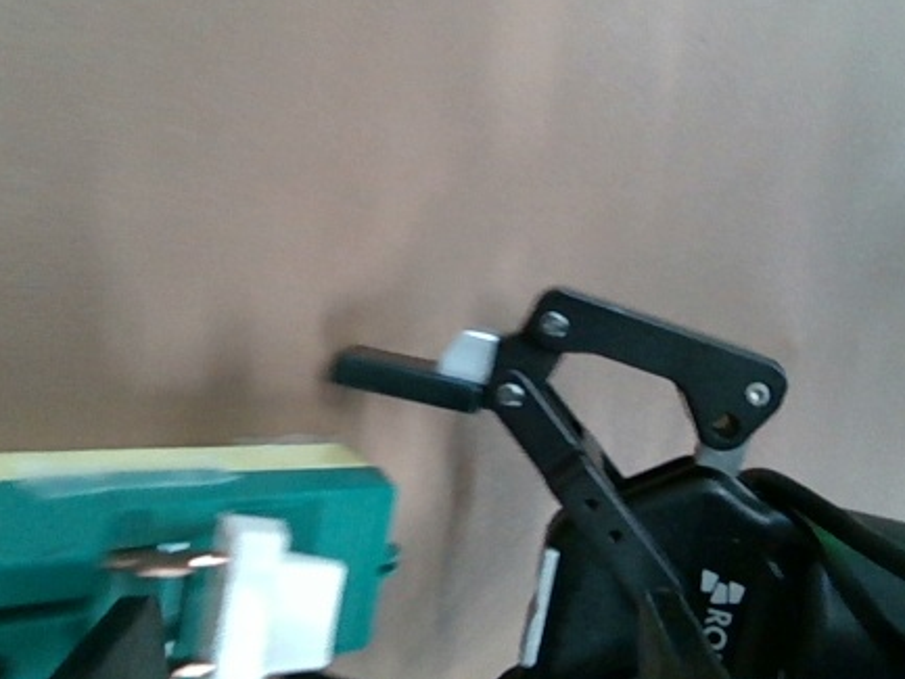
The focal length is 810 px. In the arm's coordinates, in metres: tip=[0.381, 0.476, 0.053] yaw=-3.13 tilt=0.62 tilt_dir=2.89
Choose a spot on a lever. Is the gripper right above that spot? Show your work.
Lever: pixel (268, 619)
Going straight down, the gripper lands at: (336, 544)
Gap right in the image ≈ -0.022 m
Gap up in the image ≈ -0.003 m
Image right, in the arm's axes = (cos(yaw), sin(yaw)) = (cos(-3.13), sin(-3.13)) = (-1.000, -0.012)
Image up, in the arm's axes = (-sin(yaw), cos(yaw)) = (0.012, -1.000)
Move = gap right × image right + gap up × image up = -0.022 × (-1.000, -0.012) + (-0.003) × (0.012, -1.000) = (0.022, 0.003) m
Target = tip + move = (0.381, 0.476) + (0.022, 0.003) = (0.403, 0.479) m
Length of the move = √(0.022² + 0.003²) = 0.022 m
Lined up (within 0.02 m)? 0.022 ≥ 0.02, so no
